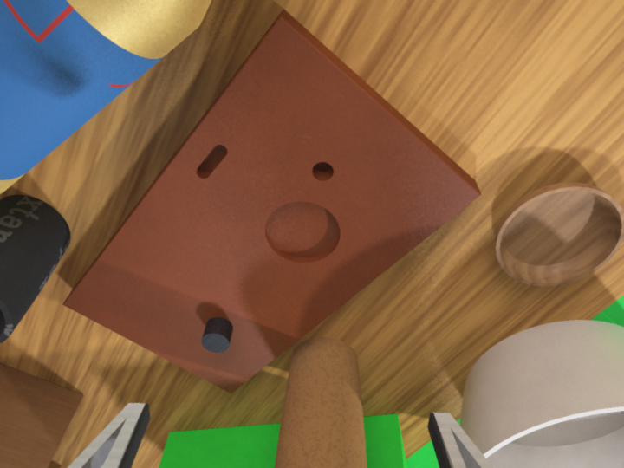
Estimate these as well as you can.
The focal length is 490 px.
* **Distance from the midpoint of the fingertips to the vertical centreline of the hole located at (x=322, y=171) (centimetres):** 2.8
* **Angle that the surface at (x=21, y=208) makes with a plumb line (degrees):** 4
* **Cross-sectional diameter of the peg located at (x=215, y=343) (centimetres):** 1.4
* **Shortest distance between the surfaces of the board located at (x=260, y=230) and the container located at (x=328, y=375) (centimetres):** 0.9
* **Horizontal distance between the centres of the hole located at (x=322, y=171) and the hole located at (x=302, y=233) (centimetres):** 3.1
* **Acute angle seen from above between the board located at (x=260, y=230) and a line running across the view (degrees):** 50
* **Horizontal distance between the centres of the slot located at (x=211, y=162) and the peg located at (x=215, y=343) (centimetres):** 9.2
